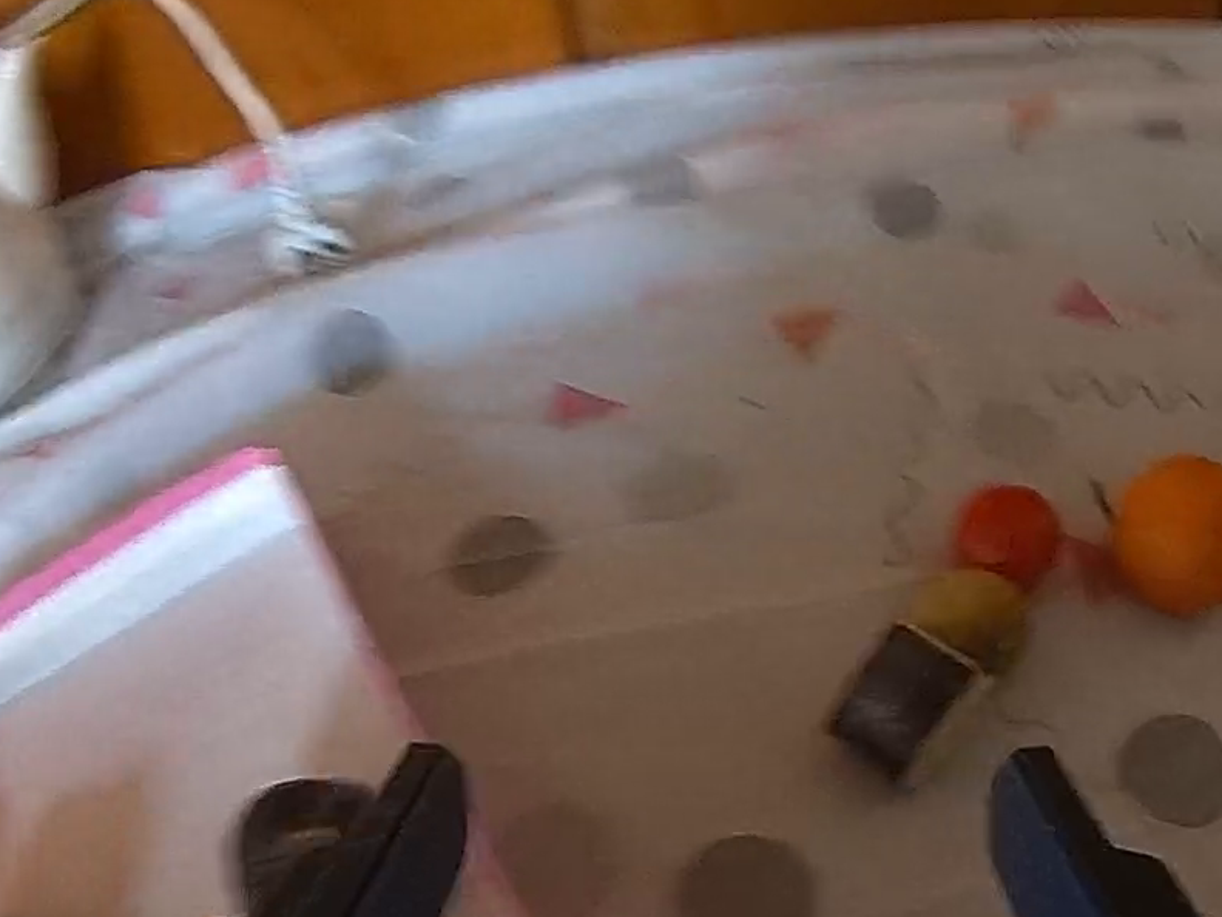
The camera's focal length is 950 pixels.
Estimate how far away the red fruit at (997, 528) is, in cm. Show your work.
True size ≈ 2.8 cm
Opposite edges: (958, 512), (1060, 553)
Size in the image = sqrt((1060 - 958)^2 + (553 - 512)^2) = 110 px
Distance from the camera = focal length * true size / size in the image = 950 * 2.8 / 110 = 24.2 cm
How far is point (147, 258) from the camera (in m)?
0.43
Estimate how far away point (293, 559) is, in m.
0.26
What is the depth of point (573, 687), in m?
0.23
